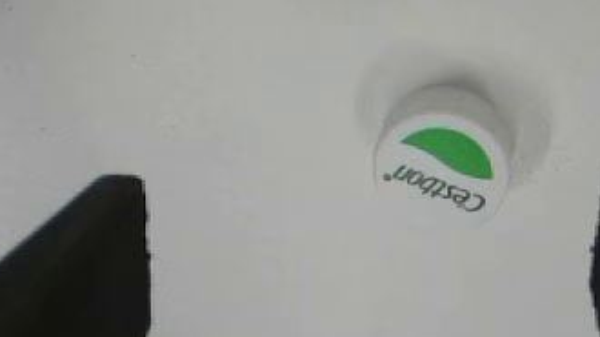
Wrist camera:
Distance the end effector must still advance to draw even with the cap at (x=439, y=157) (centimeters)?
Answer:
6.2 cm or so.
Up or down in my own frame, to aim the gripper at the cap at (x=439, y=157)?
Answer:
Go down.
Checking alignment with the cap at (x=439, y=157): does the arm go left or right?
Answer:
Right, as far as I can tell.
